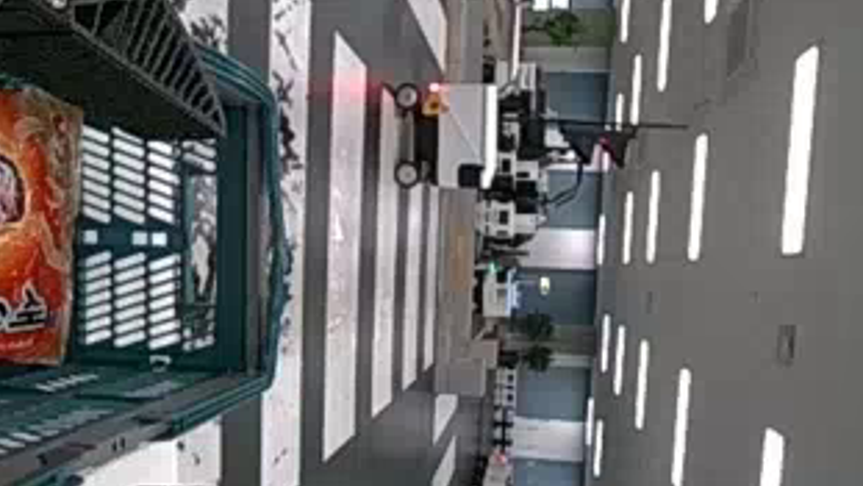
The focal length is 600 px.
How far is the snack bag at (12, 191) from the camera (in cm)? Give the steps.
Physical size ≈ 15.1 cm
Edge pixels: (12, 90), (12, 362)
Size in pixels = 362 − 90 = 272 px
Distance = focal length × physical size ÷ size in pixels = 600 × 15.1 ÷ 272 = 33.3 cm
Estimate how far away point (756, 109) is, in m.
4.703
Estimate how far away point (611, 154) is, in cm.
624.5
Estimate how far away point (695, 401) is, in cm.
589.5
